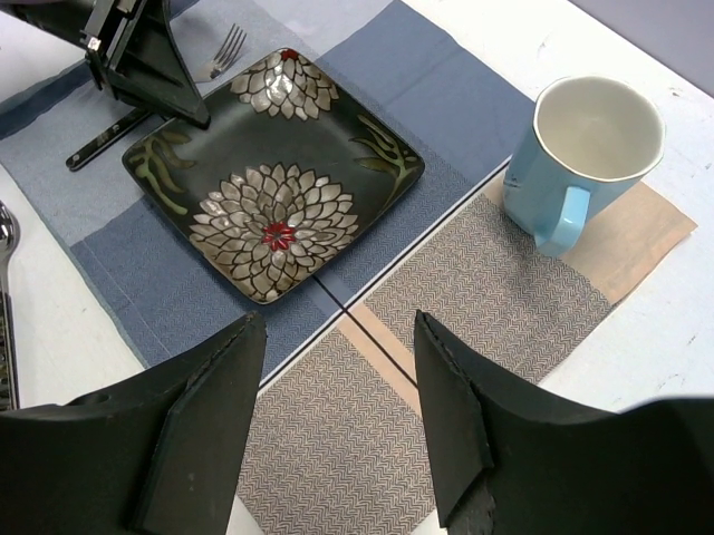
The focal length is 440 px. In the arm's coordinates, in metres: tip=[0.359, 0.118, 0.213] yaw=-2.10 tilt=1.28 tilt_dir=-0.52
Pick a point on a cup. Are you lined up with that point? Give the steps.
Cup: at (594, 139)
Going straight down, the gripper lands at: (353, 394)
Offset right in the image ≈ 0.167 m
Offset up in the image ≈ 0.159 m
Image right, in the arm's axes = (cos(yaw), sin(yaw)) = (cos(-2.10), sin(-2.10)) = (-0.505, -0.863)
Image up, in the arm's axes = (-sin(yaw), cos(yaw)) = (0.863, -0.505)
Move = offset right · image right + offset up · image up = 0.167 · (-0.505, -0.863) + 0.159 · (0.863, -0.505) = (0.053, -0.224) m
New position = tip + move = (0.359, 0.118) + (0.053, -0.224) = (0.412, -0.106) m
Length of the move = √(0.053² + (-0.224)²) = 0.230 m
Lined up (within 0.02 m)? 0.230 ≥ 0.02, so no
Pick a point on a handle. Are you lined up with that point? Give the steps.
Handle: at (569, 227)
Going straight down, the gripper lands at: (353, 394)
Offset right in the image ≈ 0.135 m
Offset up in the image ≈ 0.088 m
Image right, in the arm's axes = (cos(yaw), sin(yaw)) = (cos(-2.10), sin(-2.10)) = (-0.505, -0.863)
Image up, in the arm's axes = (-sin(yaw), cos(yaw)) = (0.863, -0.505)
Move = offset right · image right + offset up · image up = 0.135 · (-0.505, -0.863) + 0.088 · (0.863, -0.505) = (0.008, -0.161) m
New position = tip + move = (0.359, 0.118) + (0.008, -0.161) = (0.367, -0.043) m
Length of the move = √(0.008² + (-0.161)²) = 0.161 m
Lined up (within 0.02 m)? 0.161 ≥ 0.02, so no
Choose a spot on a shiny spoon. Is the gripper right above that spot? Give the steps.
Shiny spoon: at (8, 223)
Going straight down, the gripper lands at: (353, 394)
Offset right in the image ≈ -0.305 m
Offset up in the image ≈ 0.140 m
Image right, in the arm's axes = (cos(yaw), sin(yaw)) = (cos(-2.10), sin(-2.10)) = (-0.505, -0.863)
Image up, in the arm's axes = (-sin(yaw), cos(yaw)) = (0.863, -0.505)
Move = offset right · image right + offset up · image up = -0.305 · (-0.505, -0.863) + 0.140 · (0.863, -0.505) = (0.275, 0.193) m
New position = tip + move = (0.359, 0.118) + (0.275, 0.193) = (0.634, 0.311) m
Length of the move = √(0.275² + 0.193²) = 0.336 m
Lined up (within 0.02 m)? 0.336 ≥ 0.02, so no
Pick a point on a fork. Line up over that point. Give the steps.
Fork: at (224, 60)
Going straight down, the gripper lands at: (353, 394)
Offset right in the image ≈ -0.134 m
Offset up in the image ≈ 0.327 m
Image right, in the arm's axes = (cos(yaw), sin(yaw)) = (cos(-2.10), sin(-2.10)) = (-0.505, -0.863)
Image up, in the arm's axes = (-sin(yaw), cos(yaw)) = (0.863, -0.505)
Move = offset right · image right + offset up · image up = -0.134 · (-0.505, -0.863) + 0.327 · (0.863, -0.505) = (0.350, -0.049) m
New position = tip + move = (0.359, 0.118) + (0.350, -0.049) = (0.709, 0.069) m
Length of the move = √(0.350² + (-0.049)²) = 0.353 m
Lined up already (within 0.02 m)? 0.353 ≥ 0.02, so no
